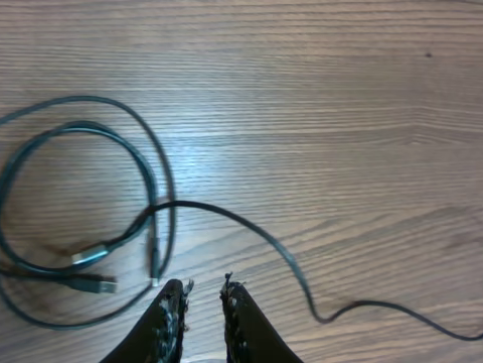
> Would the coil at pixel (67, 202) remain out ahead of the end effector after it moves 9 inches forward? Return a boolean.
false
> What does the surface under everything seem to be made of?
Wood, or a wood-look laminate
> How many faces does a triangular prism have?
Five faces
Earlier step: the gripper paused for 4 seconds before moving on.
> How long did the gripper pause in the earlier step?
4 seconds
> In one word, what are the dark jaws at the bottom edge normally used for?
Gripping
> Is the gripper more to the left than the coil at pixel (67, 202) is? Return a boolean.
false
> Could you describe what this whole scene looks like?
A dark, thin cable lies loosely looped on a brown surface with a wood-grain look, with one length trailing off to the right. The dark tips of a gripper poke in at the bottom edge of the view.
